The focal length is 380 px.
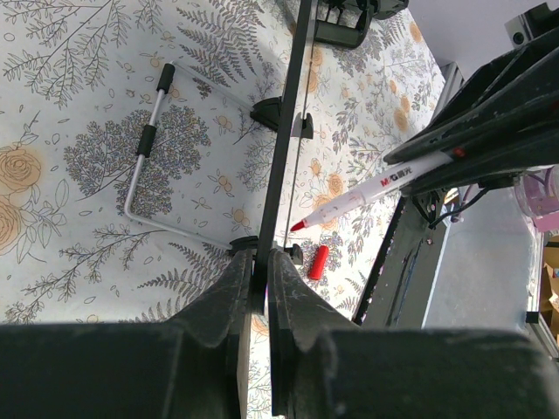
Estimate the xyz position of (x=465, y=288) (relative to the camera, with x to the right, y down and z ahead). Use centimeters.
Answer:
(32.8, 14.0, 66.8)

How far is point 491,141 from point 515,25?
2.72 inches

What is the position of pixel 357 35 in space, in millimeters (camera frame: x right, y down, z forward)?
(107, -240, 519)

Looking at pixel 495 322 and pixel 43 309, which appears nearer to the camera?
pixel 43 309

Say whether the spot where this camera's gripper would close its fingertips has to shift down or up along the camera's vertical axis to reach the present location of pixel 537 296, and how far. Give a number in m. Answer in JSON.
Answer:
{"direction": "down", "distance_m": 0.197}

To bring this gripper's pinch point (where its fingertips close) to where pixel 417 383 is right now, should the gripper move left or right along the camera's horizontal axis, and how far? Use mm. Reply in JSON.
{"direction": "right", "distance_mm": 17}

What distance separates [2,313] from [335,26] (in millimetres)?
469

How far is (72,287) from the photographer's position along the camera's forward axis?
25.6 centimetres

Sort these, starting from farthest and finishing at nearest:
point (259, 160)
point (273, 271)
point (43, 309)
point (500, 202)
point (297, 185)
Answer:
point (500, 202)
point (297, 185)
point (259, 160)
point (43, 309)
point (273, 271)

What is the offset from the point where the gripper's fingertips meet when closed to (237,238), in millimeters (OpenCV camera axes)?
(-35, 8, 208)

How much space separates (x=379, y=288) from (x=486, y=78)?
13.91 inches

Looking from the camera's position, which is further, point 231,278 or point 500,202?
point 500,202

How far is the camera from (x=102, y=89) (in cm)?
29.3

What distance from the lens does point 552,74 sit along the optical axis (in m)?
0.138

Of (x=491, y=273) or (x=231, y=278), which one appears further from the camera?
(x=491, y=273)

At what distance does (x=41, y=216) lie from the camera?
0.250m

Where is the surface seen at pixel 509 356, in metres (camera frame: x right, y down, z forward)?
(0.020, 0.013, 0.033)

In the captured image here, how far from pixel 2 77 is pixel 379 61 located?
51.4 centimetres

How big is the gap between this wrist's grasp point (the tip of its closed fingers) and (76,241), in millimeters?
179

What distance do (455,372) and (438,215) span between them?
0.640 meters

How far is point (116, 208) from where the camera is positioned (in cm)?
28.5

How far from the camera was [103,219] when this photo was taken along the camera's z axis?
277 mm

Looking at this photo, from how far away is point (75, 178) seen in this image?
0.882ft

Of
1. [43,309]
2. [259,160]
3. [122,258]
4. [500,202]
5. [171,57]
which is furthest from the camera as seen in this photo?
[500,202]

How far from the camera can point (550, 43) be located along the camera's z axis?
0.539 feet

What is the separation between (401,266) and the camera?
1.776ft

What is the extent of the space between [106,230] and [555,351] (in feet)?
3.434
